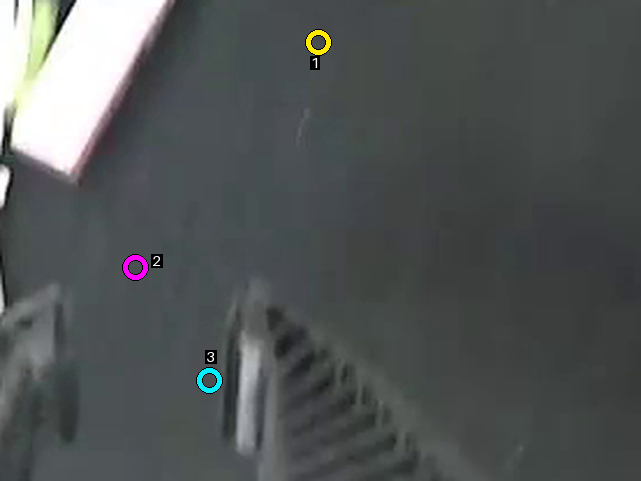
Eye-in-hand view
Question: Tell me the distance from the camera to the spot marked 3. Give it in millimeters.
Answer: 249 mm

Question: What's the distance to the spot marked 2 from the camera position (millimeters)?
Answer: 246 mm

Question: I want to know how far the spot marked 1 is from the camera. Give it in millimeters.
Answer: 258 mm

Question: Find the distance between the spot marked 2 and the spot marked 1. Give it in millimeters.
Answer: 71 mm

